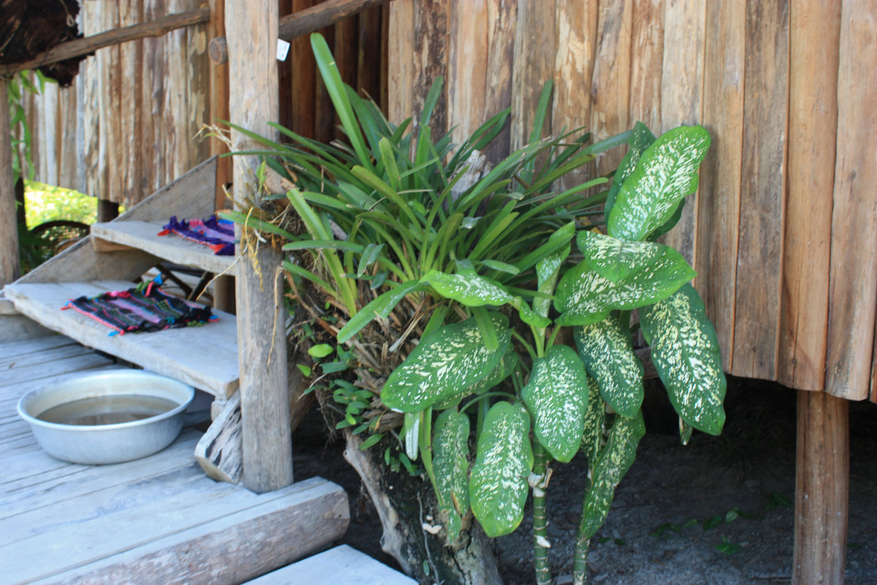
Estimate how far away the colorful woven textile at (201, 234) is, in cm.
261.7
